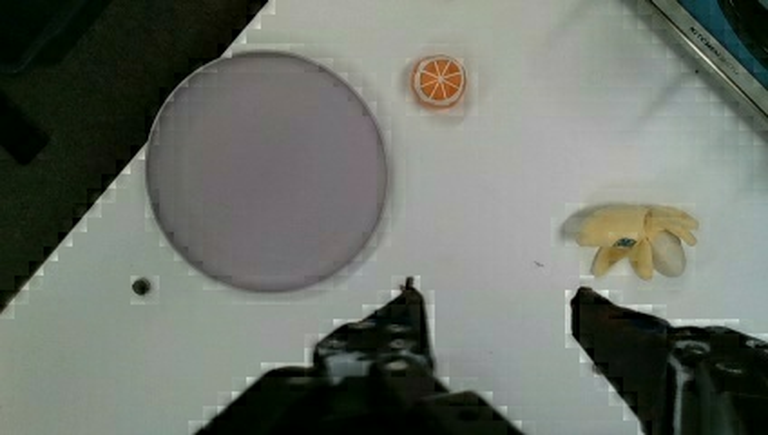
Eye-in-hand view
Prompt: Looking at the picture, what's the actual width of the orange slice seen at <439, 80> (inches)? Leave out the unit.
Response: 2.0

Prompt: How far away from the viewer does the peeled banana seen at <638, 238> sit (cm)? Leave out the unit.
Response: 54.0

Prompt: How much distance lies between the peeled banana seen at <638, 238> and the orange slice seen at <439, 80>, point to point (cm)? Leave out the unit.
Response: 24.5

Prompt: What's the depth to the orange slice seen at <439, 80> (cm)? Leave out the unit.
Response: 54.0

